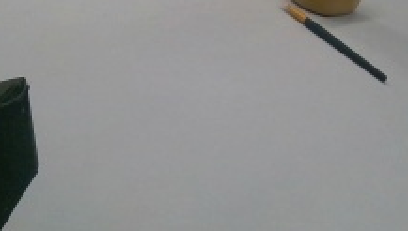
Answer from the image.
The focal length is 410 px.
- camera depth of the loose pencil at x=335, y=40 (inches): 14.8
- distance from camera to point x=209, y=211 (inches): 7.8
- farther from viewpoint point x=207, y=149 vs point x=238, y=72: point x=238, y=72
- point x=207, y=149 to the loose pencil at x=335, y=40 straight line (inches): 8.2
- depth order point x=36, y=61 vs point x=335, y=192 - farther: point x=36, y=61
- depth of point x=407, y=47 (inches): 16.1
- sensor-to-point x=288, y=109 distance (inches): 11.0
